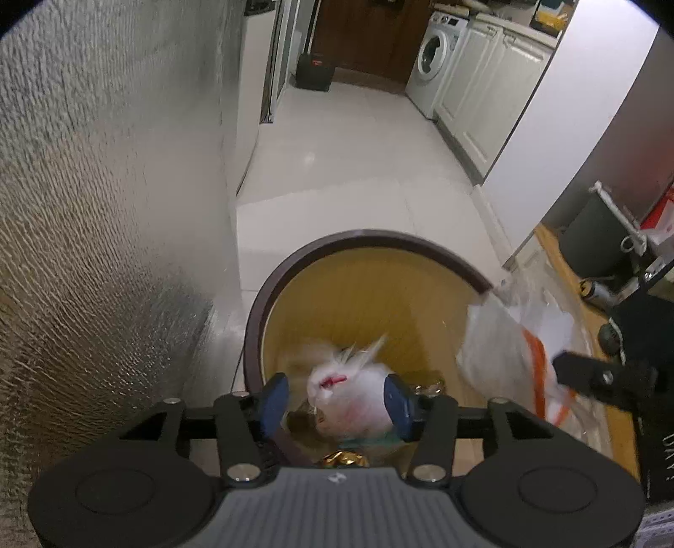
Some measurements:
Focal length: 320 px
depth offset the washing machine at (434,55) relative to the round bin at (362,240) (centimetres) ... 128.6
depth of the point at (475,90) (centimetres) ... 128.4
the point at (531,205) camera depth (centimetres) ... 97.5
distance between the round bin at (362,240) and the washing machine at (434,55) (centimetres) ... 221.9
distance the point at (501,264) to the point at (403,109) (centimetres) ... 143.5
